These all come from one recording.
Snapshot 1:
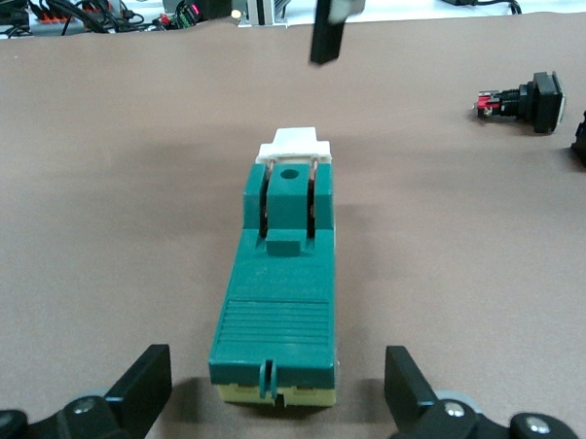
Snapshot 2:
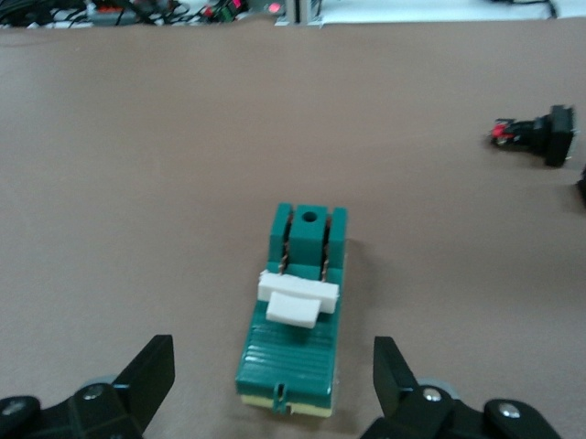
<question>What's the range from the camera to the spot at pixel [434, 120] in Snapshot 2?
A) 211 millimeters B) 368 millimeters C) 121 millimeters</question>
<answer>B</answer>
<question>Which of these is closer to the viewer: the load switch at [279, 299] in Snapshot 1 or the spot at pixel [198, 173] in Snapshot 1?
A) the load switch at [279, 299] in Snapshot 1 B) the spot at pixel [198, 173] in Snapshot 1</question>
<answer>A</answer>
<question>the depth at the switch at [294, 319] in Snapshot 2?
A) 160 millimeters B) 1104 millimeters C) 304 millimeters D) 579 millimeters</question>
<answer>A</answer>
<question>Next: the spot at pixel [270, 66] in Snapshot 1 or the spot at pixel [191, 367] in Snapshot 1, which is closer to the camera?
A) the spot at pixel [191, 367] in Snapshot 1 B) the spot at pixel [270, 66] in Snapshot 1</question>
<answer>A</answer>
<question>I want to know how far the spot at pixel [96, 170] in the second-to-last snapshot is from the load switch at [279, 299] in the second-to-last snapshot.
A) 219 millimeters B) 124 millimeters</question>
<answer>A</answer>
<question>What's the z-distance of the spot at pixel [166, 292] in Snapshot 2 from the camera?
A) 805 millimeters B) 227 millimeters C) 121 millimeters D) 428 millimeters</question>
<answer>B</answer>
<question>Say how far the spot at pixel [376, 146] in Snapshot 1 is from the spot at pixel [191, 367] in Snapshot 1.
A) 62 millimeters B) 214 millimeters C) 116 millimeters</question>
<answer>B</answer>
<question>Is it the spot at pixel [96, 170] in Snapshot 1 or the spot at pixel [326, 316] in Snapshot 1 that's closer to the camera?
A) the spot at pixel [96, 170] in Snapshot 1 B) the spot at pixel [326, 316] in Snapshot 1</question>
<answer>B</answer>
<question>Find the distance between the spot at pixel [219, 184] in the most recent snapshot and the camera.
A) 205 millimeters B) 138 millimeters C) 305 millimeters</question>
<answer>C</answer>
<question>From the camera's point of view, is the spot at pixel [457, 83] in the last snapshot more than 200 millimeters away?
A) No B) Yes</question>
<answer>B</answer>
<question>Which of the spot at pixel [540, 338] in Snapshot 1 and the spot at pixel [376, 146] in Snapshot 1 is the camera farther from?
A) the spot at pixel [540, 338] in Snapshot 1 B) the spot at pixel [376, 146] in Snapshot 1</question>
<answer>B</answer>
